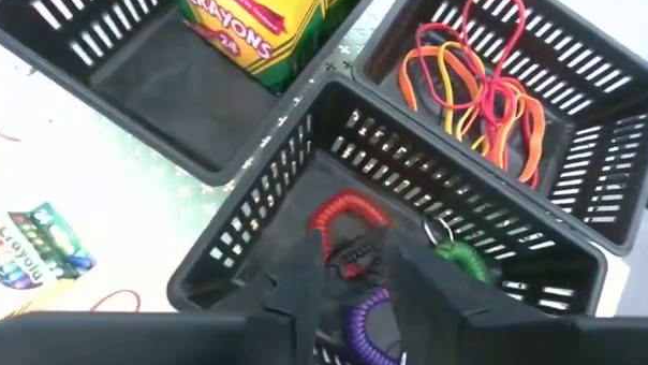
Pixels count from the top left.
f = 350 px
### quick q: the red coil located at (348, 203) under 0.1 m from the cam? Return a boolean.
False

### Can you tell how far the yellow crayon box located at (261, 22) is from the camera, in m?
0.151

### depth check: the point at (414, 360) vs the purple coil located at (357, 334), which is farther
purple coil located at (357, 334)

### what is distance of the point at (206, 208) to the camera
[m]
0.321

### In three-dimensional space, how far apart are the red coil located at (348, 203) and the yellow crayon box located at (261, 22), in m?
0.097

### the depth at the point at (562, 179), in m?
0.212

